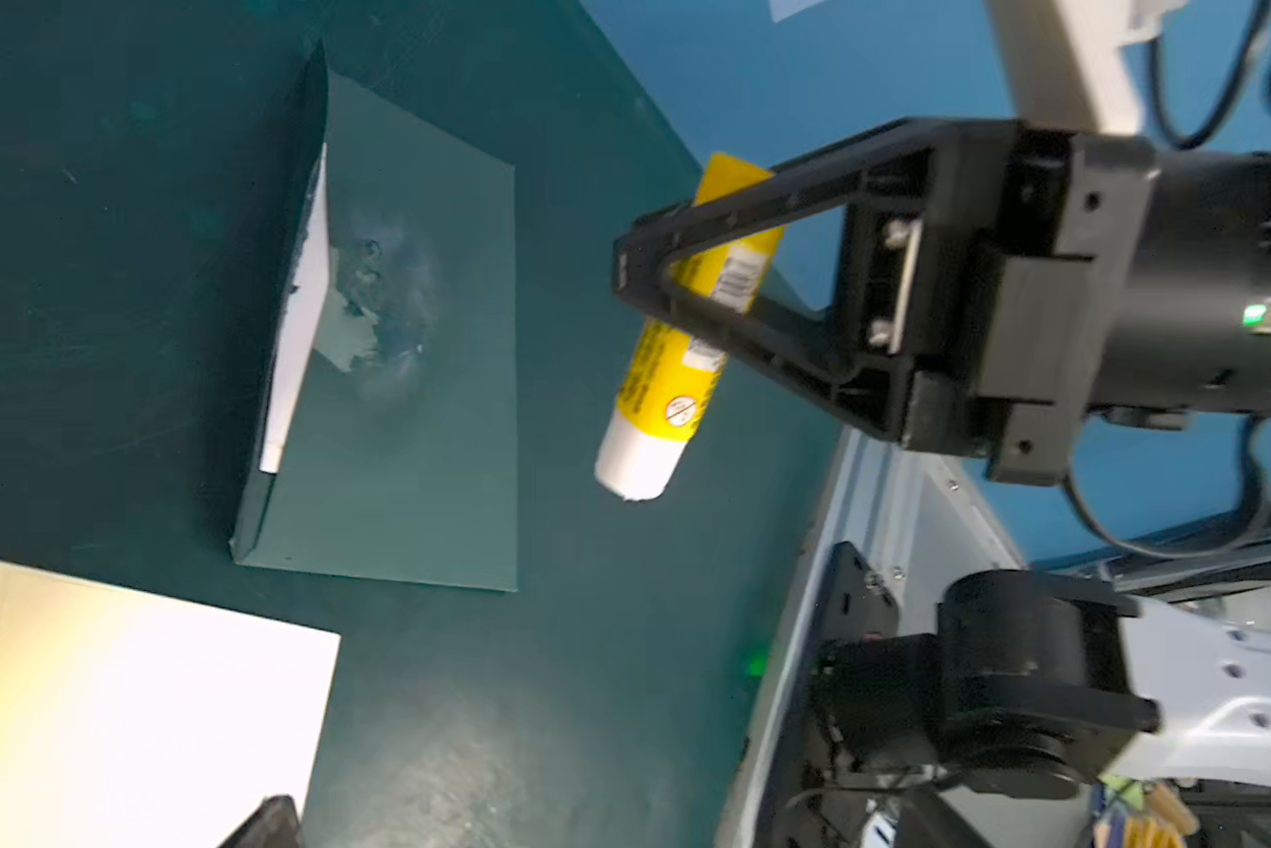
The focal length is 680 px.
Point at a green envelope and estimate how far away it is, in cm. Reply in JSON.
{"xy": [386, 495], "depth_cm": 26.3}
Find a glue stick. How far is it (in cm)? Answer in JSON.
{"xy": [677, 364], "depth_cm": 18.8}
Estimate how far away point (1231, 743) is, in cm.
28.2
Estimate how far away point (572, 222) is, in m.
0.38
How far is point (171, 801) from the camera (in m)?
0.20
